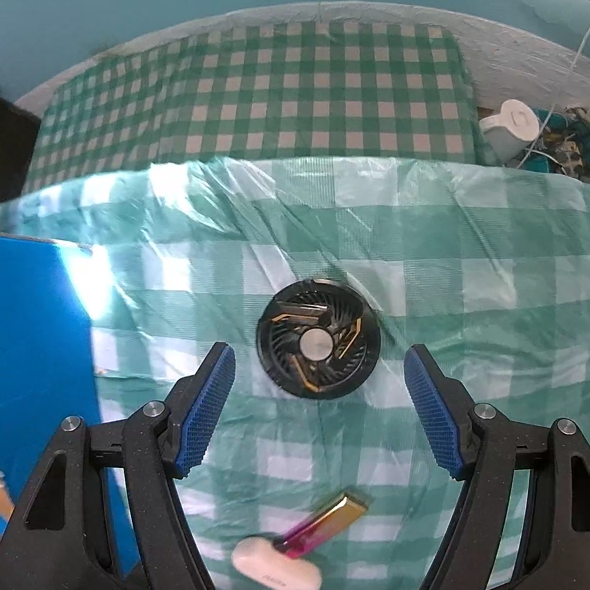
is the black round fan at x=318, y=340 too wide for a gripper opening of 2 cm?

yes

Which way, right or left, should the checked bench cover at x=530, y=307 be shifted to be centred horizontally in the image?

left

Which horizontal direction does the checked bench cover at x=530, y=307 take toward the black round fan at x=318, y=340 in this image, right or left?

left

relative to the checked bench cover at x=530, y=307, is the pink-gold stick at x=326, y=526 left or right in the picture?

left

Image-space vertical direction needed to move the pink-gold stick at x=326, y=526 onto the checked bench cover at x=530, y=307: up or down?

up

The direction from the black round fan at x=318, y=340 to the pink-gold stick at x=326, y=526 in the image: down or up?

down

